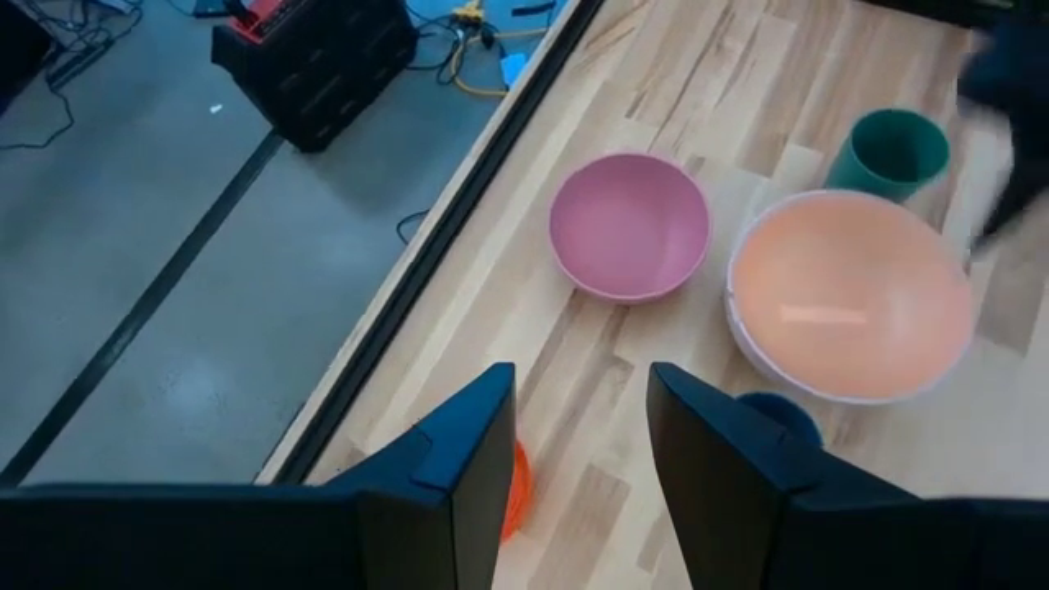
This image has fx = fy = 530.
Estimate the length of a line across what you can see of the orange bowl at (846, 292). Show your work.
True span ≈ 17.2 cm
Edges: (849, 192), (849, 400)
Span in pixels = 400 - 192 = 208 px
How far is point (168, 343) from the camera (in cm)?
149.8
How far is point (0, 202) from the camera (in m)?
1.751
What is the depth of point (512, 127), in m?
0.607
